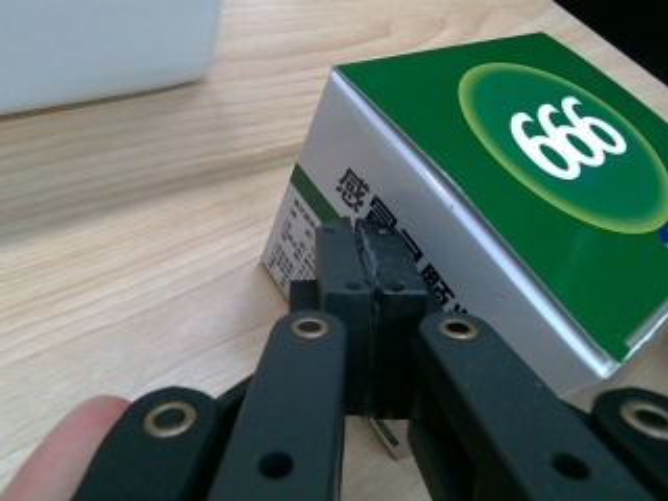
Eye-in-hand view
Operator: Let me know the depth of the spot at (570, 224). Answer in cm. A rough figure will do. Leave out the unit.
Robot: 8
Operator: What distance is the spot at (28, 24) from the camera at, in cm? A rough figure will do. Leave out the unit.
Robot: 13
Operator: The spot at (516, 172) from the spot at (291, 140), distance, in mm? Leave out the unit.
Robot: 123
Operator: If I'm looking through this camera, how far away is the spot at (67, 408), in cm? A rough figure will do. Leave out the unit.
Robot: 11
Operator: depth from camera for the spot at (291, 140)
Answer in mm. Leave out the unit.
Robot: 191
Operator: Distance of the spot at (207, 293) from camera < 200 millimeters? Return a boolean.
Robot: True
